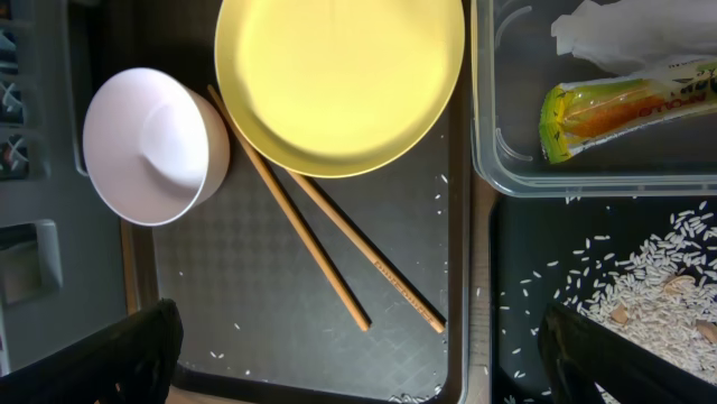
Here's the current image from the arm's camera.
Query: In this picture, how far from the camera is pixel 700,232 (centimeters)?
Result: 22.9 cm or so.
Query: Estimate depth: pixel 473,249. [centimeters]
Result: Looks like 26.8 cm.
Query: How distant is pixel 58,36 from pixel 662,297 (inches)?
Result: I get 19.4 in.
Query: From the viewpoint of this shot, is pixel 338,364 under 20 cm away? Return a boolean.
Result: False
